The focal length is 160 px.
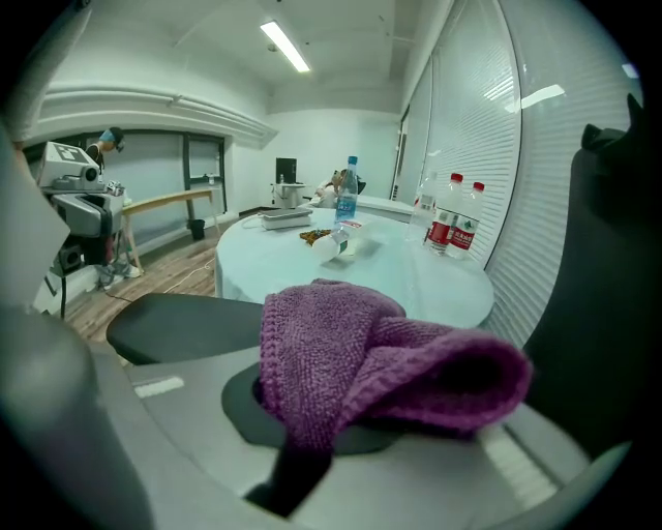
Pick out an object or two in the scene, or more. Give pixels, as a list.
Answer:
- water bottle (348,196)
- purple cloth (363,356)

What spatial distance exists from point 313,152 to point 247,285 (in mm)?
3812

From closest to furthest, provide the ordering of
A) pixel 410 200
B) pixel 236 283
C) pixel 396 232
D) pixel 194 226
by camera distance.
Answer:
pixel 236 283 < pixel 396 232 < pixel 410 200 < pixel 194 226

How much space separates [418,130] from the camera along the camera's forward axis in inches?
51.76

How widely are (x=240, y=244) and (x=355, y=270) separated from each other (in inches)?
9.89

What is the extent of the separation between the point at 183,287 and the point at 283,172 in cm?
258.8

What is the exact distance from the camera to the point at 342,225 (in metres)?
0.319

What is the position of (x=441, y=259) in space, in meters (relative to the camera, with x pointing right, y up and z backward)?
(0.302, 0.001, -0.362)

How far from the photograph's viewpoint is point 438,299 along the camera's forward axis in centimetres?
21.3

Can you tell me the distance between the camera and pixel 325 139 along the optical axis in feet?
9.619

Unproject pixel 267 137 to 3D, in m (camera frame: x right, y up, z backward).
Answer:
(-1.515, 3.083, -3.175)

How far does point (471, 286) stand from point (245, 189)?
4298 millimetres

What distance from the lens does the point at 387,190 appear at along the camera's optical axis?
120.66 inches

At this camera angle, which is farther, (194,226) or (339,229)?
(194,226)

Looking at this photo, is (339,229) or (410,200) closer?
(339,229)

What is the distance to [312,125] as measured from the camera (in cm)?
285.5

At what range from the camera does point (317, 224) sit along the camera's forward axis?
0.515 metres

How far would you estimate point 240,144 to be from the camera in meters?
2.759
